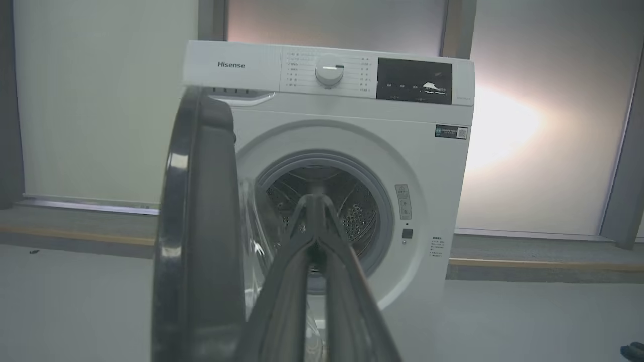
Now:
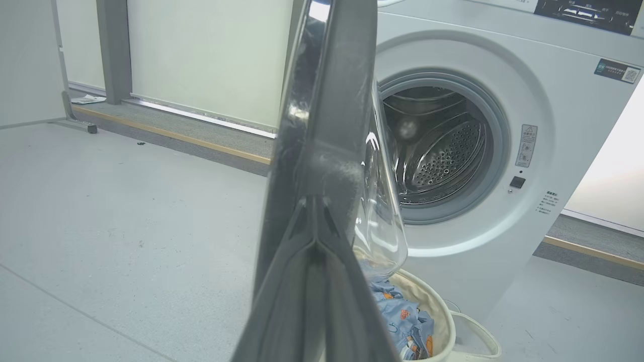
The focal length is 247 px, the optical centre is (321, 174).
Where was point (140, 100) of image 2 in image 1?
[35, 200]
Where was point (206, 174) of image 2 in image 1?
[117, 275]
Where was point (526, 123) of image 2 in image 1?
[397, 183]
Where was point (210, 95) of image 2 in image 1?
[119, 183]
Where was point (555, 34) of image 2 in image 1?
[397, 112]
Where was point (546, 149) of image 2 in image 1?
[419, 201]
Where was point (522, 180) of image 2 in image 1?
[410, 230]
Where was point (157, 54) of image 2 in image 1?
[54, 147]
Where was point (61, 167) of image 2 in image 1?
out of view
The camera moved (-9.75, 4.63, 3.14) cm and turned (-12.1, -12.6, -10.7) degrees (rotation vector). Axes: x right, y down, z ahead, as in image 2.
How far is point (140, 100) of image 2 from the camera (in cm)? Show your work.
Same point in image 1: (35, 200)
Lens distortion: too large to triangulate
Estimated depth ≈ 162.6 cm
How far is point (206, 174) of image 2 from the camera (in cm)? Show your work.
Same point in image 1: (117, 275)
Lens distortion: too large to triangulate
Estimated depth ≈ 118.0 cm
